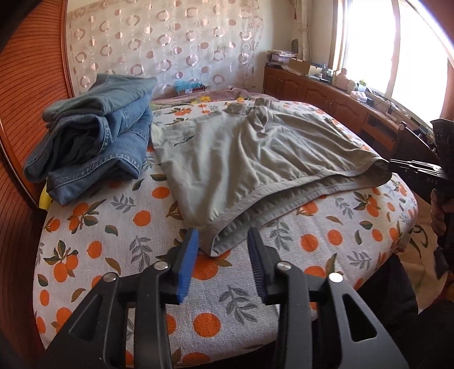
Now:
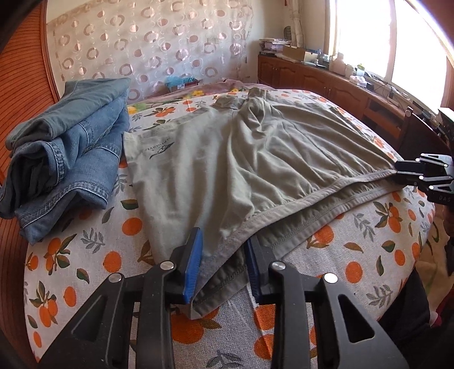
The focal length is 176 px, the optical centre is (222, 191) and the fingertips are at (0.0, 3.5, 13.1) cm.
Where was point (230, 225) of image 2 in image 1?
[243, 191]
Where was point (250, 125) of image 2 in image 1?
[256, 127]
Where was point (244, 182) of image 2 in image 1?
[251, 165]
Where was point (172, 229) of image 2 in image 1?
[196, 193]
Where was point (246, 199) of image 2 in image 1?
[254, 174]
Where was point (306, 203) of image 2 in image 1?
[296, 183]
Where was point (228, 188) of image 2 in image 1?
[239, 167]
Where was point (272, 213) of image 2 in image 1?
[272, 186]
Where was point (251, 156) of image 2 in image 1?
[256, 149]
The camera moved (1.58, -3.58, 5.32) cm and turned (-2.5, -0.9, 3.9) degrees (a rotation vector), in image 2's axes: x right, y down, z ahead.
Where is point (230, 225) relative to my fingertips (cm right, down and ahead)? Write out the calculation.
In image 1: (243, 191)
Lens distortion: small
Without the rotation = (243, 191) rotated by (2.5, 0.9, -3.9) degrees = (246, 182)
Parallax in y = 182 − 225 = -43 px
Pixels from centre = 182 − 191 = -9 px
Depth = (focal length × move down − pixels from centre × move ahead) / parallax = (176 × (-3.58) − (-9) × 5.32) / (-43) = (-630.08 − (-47.88)) / (-43) = -582.2 / (-43) = 13.5 cm
Right of the camera = (x − centre x) × depth / focal length = (230 − 222) × 13.5 / 176 = 0.6 cm
Down from the camera = (y − centre y) × depth / focal length = (225 − 191) × 13.5 / 176 = 2.6 cm
Offset = (right, down, depth) − fingertips = (0.6, 2.6, 13.5) − (0.0, 3.5, 13.1) = (0.6, -0.9, 0.4) cm
If I closed now, would that point be between the fingertips? maybe
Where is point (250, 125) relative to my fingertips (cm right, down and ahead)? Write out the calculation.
In image 1: (256, 127)
Lens distortion: small
Without the rotation = (256, 127) rotated by (2.5, 0.9, -3.9) degrees = (255, 116)
Parallax in y = 116 − 125 = -9 px, too small to triangulate
Depth by eye ≈ 23.1 cm
Right of the camera ≈ 3.9 cm
Down from the camera ≈ -9.3 cm
Offset = (right, down, depth) − fingertips = (3.9, -9.3, 23.1) − (0.0, 3.5, 13.1) = (3.9, -12.8, 10.0) cm
If I closed now, would that point be between the fingertips? no
